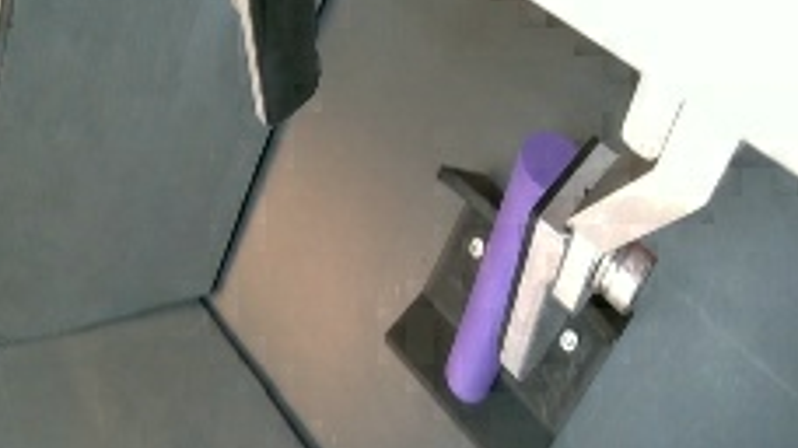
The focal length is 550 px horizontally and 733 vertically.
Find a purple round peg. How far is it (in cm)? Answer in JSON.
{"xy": [474, 365], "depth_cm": 33.9}
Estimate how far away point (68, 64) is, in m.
0.425
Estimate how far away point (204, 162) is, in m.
0.466
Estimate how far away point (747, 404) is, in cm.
31.1
